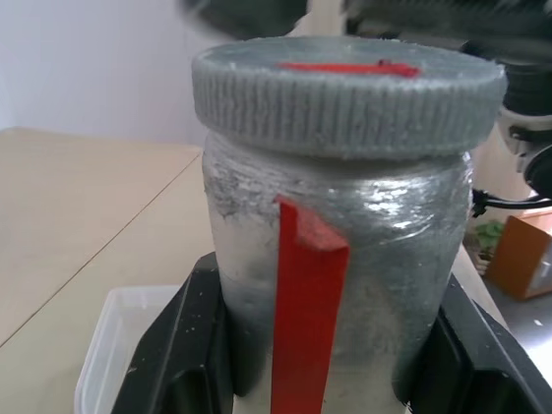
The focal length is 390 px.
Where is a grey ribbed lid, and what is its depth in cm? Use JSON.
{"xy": [347, 94], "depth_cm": 4.9}
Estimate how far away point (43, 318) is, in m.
0.305
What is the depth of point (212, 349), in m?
0.060
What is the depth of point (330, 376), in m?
0.064
